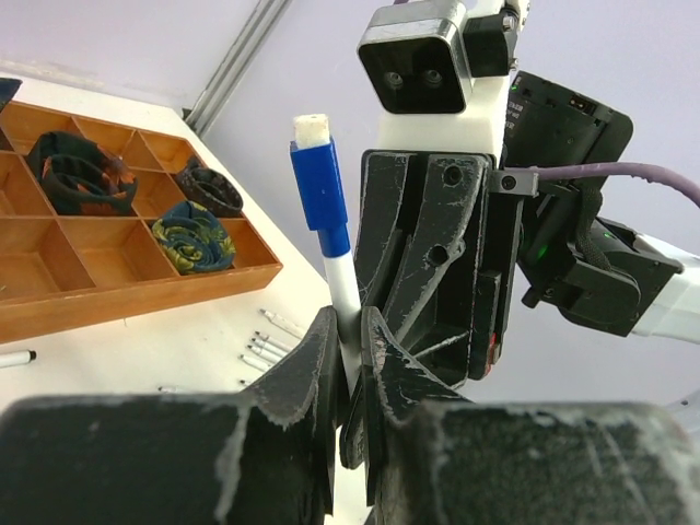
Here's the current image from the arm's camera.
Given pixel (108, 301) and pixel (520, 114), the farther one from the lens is pixel (108, 301).
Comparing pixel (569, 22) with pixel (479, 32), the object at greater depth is pixel (569, 22).
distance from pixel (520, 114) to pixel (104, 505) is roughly 24 centimetres
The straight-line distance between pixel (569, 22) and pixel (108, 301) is 68 centimetres.
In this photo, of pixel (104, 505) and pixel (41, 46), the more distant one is pixel (41, 46).
